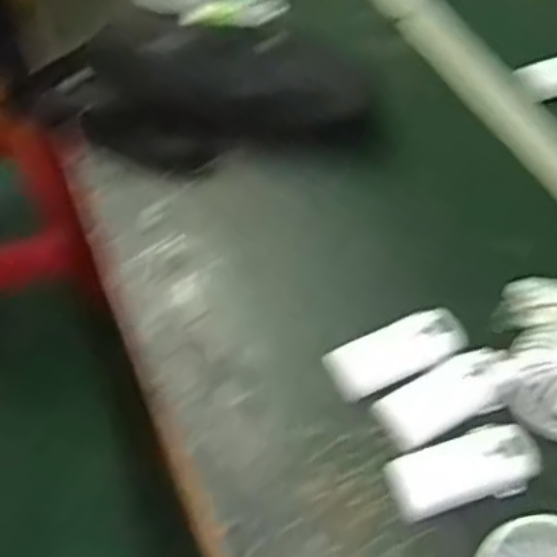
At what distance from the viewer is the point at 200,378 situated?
58.8 cm

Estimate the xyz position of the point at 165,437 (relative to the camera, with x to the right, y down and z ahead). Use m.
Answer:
(-0.078, 0.114, 0.561)

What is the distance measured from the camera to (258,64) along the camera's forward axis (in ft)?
2.47

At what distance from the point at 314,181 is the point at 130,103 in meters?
0.20

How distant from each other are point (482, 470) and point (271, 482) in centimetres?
14.3

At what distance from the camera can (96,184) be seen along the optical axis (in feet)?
2.46

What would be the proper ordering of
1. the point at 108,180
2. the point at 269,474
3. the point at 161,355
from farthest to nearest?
1. the point at 108,180
2. the point at 161,355
3. the point at 269,474

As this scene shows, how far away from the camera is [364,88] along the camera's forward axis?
736mm

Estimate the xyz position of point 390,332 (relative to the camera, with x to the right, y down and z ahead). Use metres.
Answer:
(0.088, 0.042, 0.585)

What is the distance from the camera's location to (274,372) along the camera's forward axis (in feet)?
1.90

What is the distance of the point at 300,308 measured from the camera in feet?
2.01

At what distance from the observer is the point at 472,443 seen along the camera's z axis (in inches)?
20.31

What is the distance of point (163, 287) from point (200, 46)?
260 millimetres

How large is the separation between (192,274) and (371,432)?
212mm

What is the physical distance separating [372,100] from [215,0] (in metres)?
0.29

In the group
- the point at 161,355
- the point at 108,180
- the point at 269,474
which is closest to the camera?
the point at 269,474

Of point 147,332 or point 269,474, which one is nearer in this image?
point 269,474

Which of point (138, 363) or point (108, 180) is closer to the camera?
point (138, 363)

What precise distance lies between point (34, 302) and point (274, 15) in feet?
2.84

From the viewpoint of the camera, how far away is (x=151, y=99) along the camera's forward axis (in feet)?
2.50

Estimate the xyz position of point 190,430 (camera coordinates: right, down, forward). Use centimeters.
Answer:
(-6.0, 10.9, 55.9)

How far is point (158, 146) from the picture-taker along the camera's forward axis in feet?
2.48

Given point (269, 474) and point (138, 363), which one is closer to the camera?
point (269, 474)
